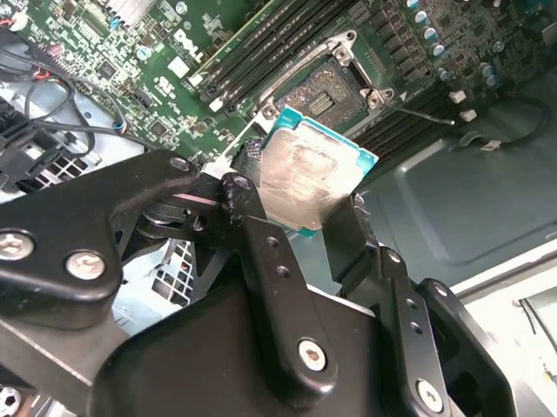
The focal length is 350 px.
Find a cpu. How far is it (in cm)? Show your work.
Pixel: (313, 169)
Endpoints: (260, 150), (342, 197)
Size in pixels = √((342 - 260)² + (197 - 150)²) = 95 px
Physical size ≈ 4.1 cm
Depth = focal length × physical size / size in pixels = 350 × 4.1 / 95 = 15.1 cm
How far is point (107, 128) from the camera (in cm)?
28.8
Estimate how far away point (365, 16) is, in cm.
24.6
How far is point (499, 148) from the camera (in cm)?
25.4
